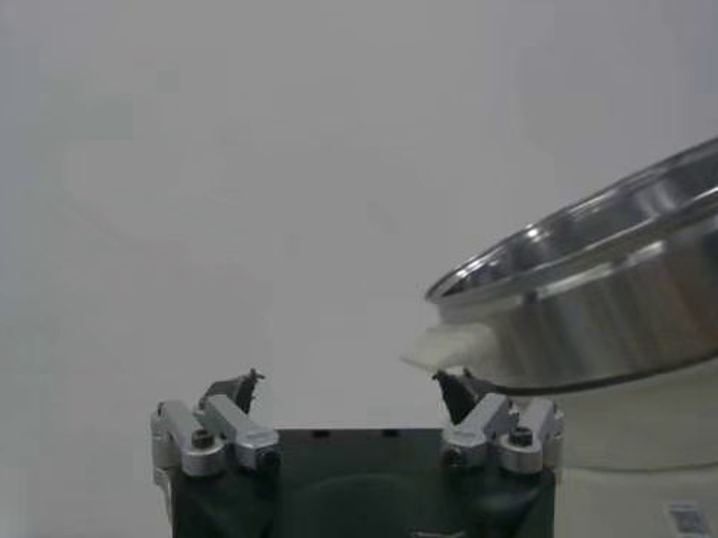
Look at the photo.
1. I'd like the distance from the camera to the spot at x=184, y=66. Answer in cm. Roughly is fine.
63
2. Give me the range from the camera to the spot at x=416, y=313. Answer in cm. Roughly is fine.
68
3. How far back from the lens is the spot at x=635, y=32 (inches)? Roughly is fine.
29
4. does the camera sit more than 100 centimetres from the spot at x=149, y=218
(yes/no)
No
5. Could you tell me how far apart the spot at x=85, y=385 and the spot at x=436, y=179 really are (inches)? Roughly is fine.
22
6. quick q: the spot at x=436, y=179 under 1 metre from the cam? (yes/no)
Yes
